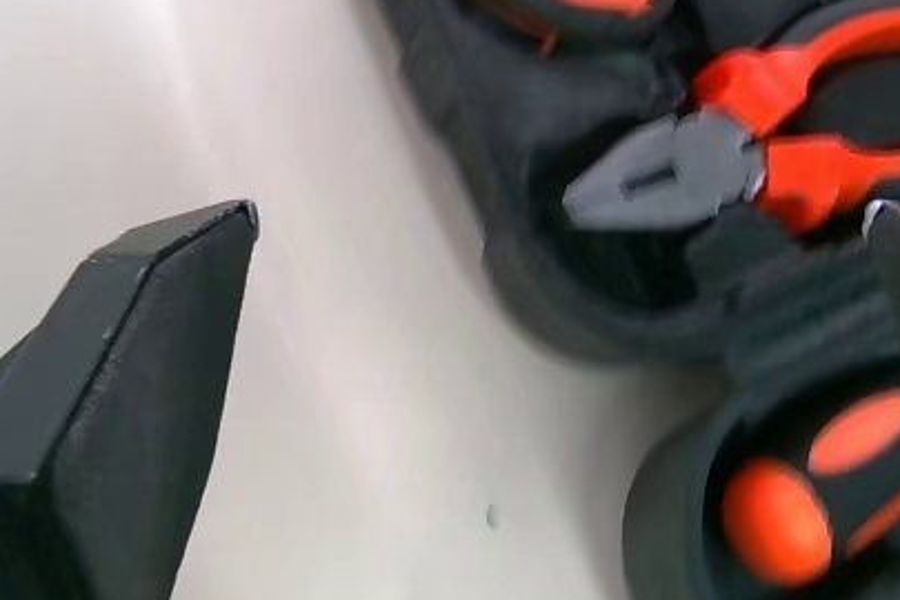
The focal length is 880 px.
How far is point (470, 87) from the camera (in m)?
0.174
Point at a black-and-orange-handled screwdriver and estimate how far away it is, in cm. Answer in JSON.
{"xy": [845, 472], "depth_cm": 16.3}
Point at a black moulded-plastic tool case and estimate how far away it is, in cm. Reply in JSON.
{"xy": [521, 116], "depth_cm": 17.4}
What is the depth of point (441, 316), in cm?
17.9
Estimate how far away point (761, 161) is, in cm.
18.7
